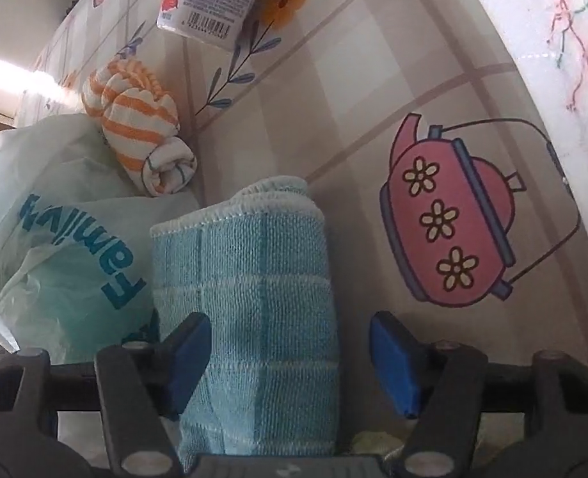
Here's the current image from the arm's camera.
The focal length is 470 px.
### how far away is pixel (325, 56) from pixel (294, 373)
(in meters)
0.145

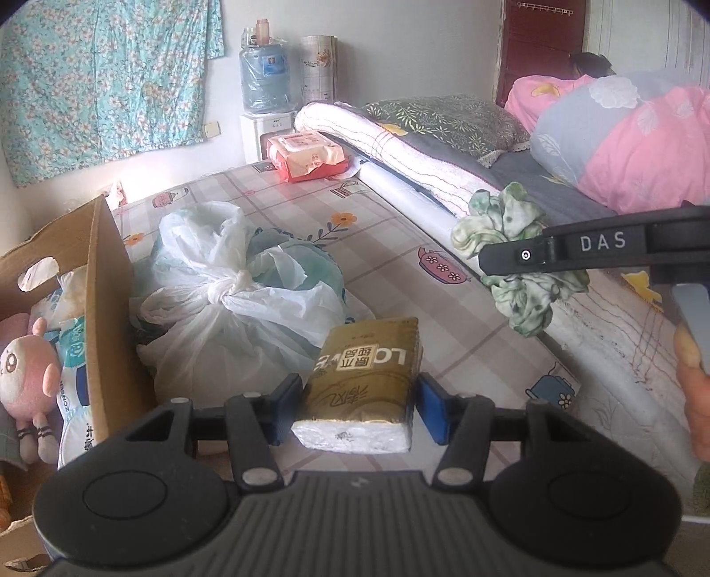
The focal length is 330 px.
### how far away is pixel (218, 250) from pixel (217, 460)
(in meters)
0.152

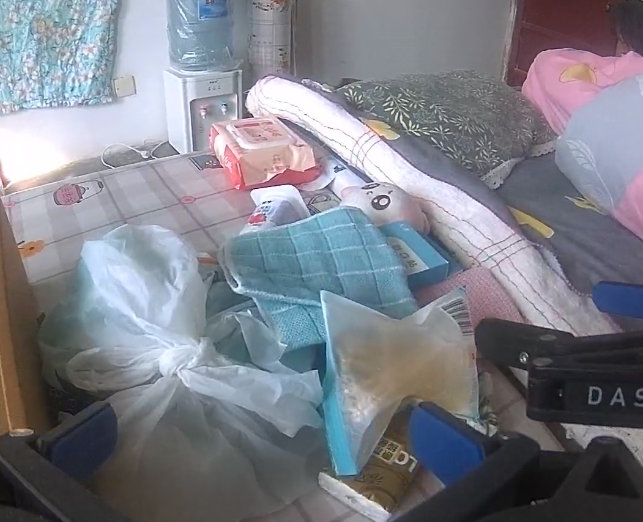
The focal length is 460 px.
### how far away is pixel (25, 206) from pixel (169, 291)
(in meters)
0.453

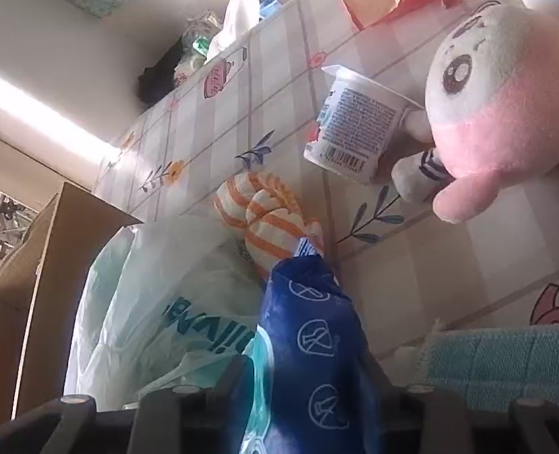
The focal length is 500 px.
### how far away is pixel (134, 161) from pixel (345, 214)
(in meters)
0.436

